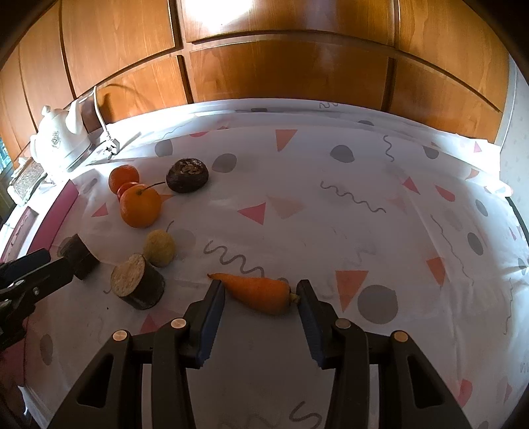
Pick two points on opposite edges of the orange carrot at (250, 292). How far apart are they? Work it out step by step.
Real size ≈ 1.8 cm
Endpoints: (248, 307), (253, 277)
Size in the image = √((253 − 248)² + (307 − 277)²) = 30 px
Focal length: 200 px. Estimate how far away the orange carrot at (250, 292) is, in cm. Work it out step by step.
Depth = focal length × real size ÷ size in the image = 200 × 1.8 ÷ 30 = 12.0 cm
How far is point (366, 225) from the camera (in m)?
0.15
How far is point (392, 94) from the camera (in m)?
0.25
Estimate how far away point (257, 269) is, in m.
0.14
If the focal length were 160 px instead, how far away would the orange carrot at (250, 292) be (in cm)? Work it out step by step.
Depth = focal length × real size ÷ size in the image = 160 × 1.8 ÷ 30 = 9.6 cm
